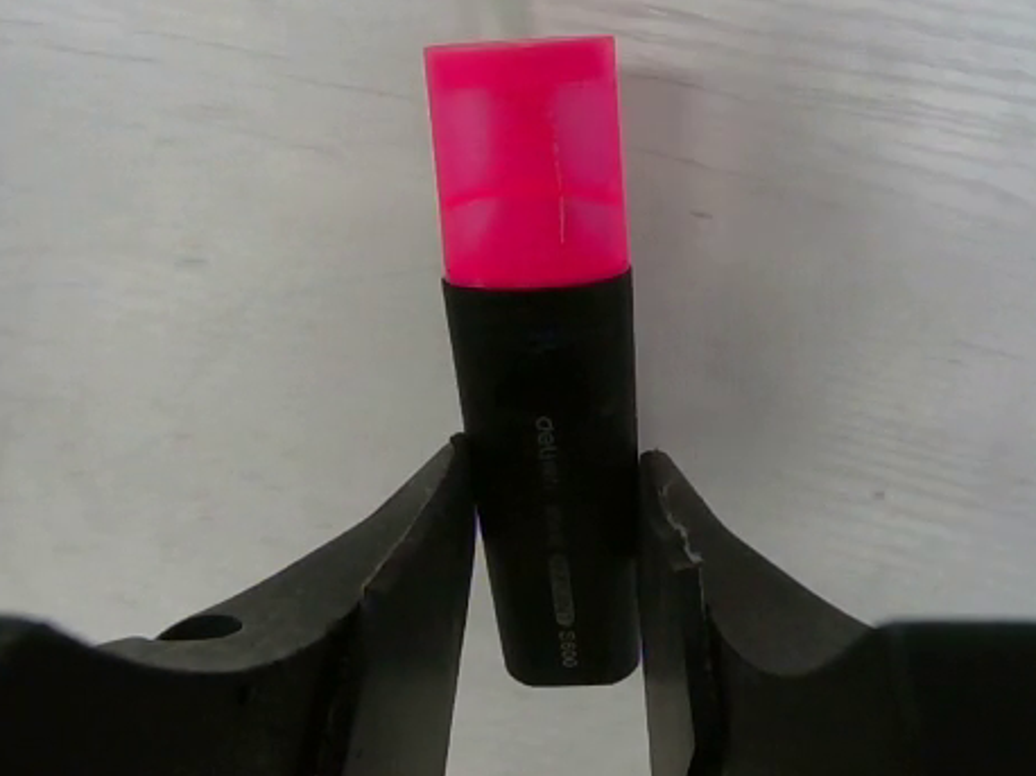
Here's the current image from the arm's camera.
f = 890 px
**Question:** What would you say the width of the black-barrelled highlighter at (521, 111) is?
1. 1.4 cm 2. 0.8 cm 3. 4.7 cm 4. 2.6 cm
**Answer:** 4

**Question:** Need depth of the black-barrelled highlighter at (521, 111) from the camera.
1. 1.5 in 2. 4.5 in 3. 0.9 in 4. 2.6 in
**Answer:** 2

